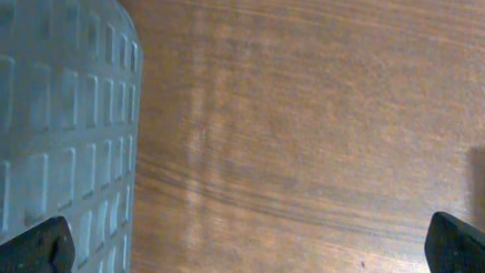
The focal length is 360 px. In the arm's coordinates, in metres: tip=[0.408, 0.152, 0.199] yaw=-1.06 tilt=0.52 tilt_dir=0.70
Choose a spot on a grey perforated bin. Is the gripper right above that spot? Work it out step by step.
Grey perforated bin: pixel (20, 52)
Spot straight below the gripper: (277, 160)
Gap right in the image ≈ -0.091 m
Gap up in the image ≈ 0.056 m
Image right, in the arm's axes = (cos(yaw), sin(yaw)) = (cos(-1.06), sin(-1.06)) = (0.489, -0.872)
Image up, in the arm's axes = (-sin(yaw), cos(yaw)) = (0.872, 0.489)
Move = gap right * image right + gap up * image up = -0.091 * (0.489, -0.872) + 0.056 * (0.872, 0.489) = (0.004, 0.107) m
Goal = tip + move = (0.408, 0.152) + (0.004, 0.107) = (0.412, 0.259) m
Distance to move = sqrt(0.004^2 + 0.107^2) = 0.107 m
Lined up (within 0.02 m)? 0.107 >= 0.02, so no
